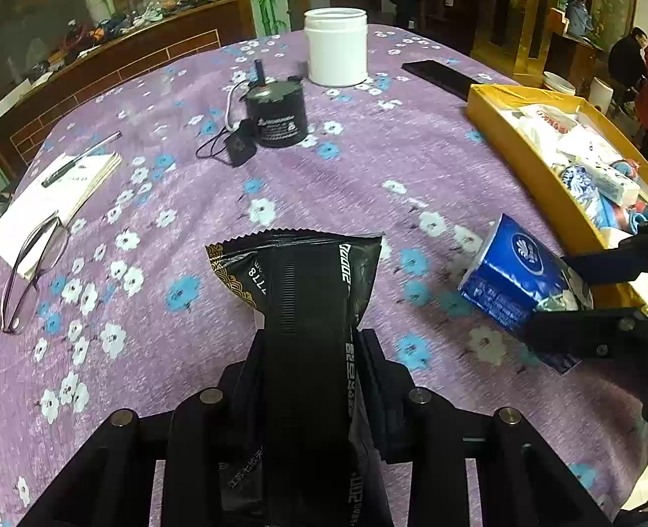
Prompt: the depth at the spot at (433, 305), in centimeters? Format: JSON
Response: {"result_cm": 18.6}

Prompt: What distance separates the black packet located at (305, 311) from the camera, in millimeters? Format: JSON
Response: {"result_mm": 99}

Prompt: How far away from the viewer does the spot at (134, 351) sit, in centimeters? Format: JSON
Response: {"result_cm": 17.4}

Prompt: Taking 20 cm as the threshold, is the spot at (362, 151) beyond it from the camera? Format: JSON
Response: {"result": true}

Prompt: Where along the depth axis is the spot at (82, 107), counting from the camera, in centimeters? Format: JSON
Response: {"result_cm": 46.3}

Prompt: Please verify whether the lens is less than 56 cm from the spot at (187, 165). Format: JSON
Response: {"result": true}

